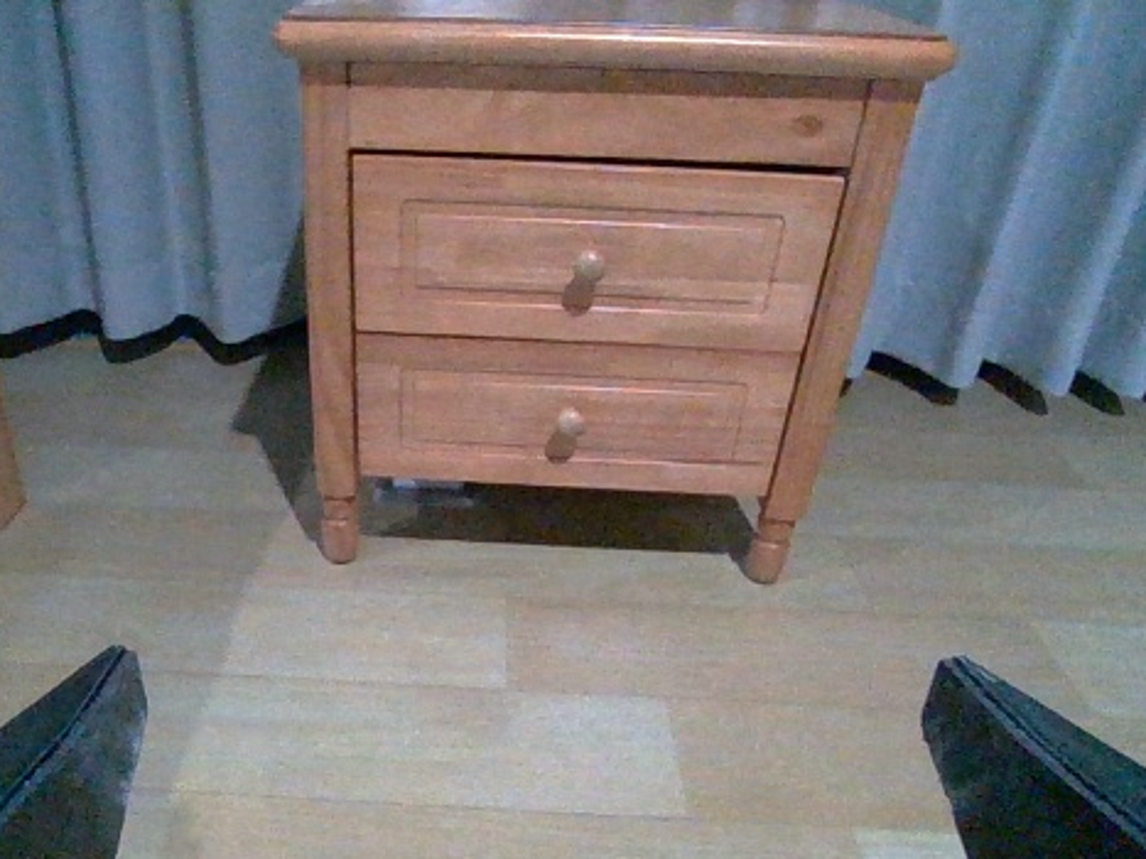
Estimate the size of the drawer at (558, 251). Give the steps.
Real size ≈ 35.5 cm
Opposite edges: (355, 242), (823, 263)
Size in the image = √((823 - 355)² + (263 - 242)²) = 468 px
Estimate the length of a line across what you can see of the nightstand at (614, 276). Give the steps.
Real size ≈ 42.9 cm
Opposite edges: (306, 262), (868, 288)
Size in the image = √((868 - 306)² + (288 - 262)²) = 563 px
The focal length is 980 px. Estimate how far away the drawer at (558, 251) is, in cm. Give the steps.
Distance = focal length × real size / size in the image = 980 × 35.5 / 468 = 74.3 cm
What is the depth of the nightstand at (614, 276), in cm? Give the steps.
Distance = focal length × real size / size in the image = 980 × 42.9 / 563 = 74.7 cm
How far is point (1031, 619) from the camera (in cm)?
89.0
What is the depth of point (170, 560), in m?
0.943
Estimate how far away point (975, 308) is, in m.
1.118
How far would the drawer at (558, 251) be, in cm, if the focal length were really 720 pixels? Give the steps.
Distance = focal length × real size / size in the image = 720 × 35.5 / 468 = 54.6 cm
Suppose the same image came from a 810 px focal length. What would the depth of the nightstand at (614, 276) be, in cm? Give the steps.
Distance = focal length × real size / size in the image = 810 × 42.9 / 563 = 61.7 cm
